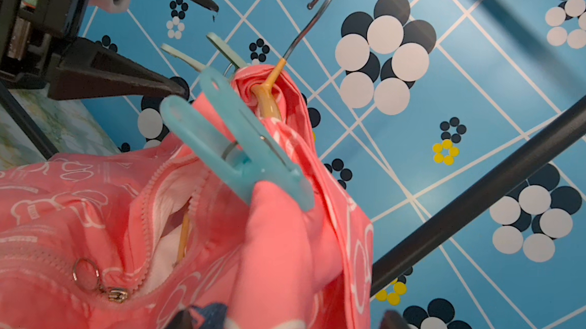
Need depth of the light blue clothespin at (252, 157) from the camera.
11.5 centimeters.

